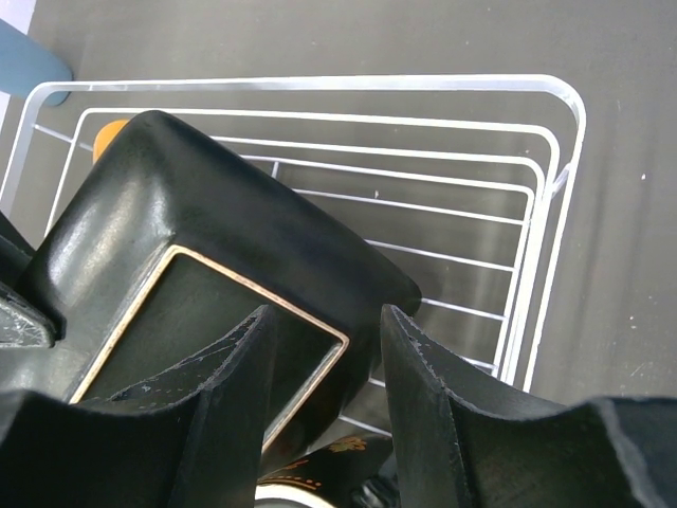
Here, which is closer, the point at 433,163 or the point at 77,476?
the point at 77,476

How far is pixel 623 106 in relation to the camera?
0.254 m

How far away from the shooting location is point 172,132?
0.599ft

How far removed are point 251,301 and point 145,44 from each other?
16.61 inches

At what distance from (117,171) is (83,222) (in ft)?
0.093

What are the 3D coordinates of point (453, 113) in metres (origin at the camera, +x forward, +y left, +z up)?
(0.300, -0.084, 0.104)

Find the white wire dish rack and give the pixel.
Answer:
[550, 212]

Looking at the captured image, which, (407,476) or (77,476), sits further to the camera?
(407,476)

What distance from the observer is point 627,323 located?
236 mm

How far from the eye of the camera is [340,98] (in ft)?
1.126

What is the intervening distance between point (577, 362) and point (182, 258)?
22.8cm

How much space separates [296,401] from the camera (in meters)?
0.214

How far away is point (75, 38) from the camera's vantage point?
0.536 meters

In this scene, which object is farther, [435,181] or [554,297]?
[435,181]

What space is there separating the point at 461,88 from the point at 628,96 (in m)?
0.140

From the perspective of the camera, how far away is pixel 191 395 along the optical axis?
7.1cm

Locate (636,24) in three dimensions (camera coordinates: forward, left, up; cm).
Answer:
(25.8, -18.7, 14.6)

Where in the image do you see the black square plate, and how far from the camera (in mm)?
[212,212], 182 mm

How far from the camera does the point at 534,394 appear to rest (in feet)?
0.824
